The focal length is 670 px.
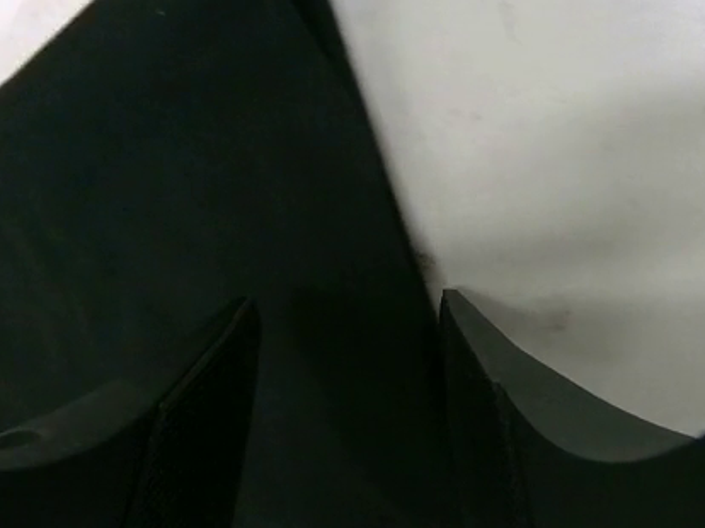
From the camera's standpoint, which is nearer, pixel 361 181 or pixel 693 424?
pixel 693 424

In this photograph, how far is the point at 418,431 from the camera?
164mm

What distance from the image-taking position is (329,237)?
0.164m

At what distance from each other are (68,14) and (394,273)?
0.137 metres

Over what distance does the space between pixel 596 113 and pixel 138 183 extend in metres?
0.136

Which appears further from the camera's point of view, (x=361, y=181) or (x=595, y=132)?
(x=361, y=181)

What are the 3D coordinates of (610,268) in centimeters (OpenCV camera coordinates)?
(4.9, 0.1, 12.7)

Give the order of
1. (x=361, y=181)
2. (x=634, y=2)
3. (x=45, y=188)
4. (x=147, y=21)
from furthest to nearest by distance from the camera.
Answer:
1. (x=45, y=188)
2. (x=147, y=21)
3. (x=361, y=181)
4. (x=634, y=2)

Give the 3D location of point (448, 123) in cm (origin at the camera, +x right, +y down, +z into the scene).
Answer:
(2.0, -2.9, 13.8)

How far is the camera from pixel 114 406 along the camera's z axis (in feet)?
0.291

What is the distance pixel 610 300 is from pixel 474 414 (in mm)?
43

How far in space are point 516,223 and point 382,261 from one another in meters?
0.035

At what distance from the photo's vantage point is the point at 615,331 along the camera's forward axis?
0.427 ft

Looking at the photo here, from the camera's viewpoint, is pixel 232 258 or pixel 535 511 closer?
pixel 535 511

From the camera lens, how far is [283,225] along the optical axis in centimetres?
17.1

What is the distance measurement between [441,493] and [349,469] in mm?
27

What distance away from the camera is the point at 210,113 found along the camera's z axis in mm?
175

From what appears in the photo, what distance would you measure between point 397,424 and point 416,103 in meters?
0.078

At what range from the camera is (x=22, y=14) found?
223 millimetres

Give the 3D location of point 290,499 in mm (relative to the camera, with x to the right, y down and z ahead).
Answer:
(-18, 67, 197)

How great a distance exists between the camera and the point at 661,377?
12.7 centimetres

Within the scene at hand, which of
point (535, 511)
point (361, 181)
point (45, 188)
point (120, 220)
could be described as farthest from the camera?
point (45, 188)

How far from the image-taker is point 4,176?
0.806 ft
